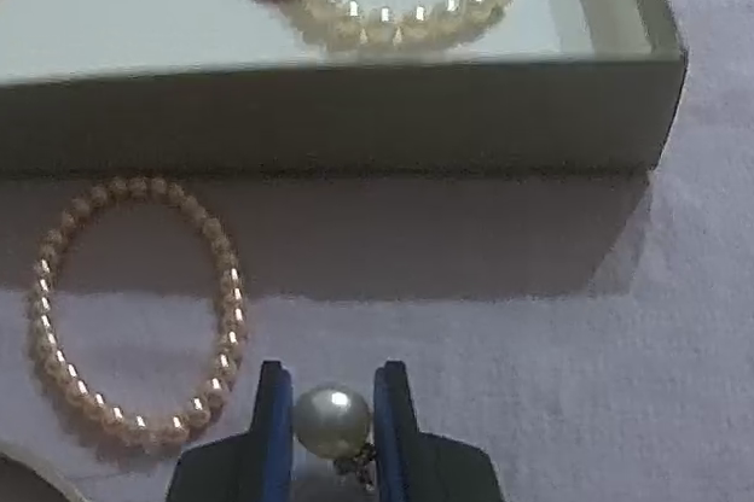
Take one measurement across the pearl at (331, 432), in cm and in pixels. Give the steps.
Physical size ≈ 1.3 cm
Endpoints: (331, 385), (331, 460)
Size in pixels = 460 − 385 = 75 px
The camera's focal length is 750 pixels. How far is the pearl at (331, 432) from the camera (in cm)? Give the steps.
Depth = focal length × physical size ÷ size in pixels = 750 × 1.3 ÷ 75 = 13.0 cm
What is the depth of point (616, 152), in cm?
15.7
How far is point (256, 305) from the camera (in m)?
0.15
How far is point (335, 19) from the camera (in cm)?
20.5
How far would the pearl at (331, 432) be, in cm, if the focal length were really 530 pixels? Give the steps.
Depth = focal length × physical size ÷ size in pixels = 530 × 1.3 ÷ 75 = 9.2 cm
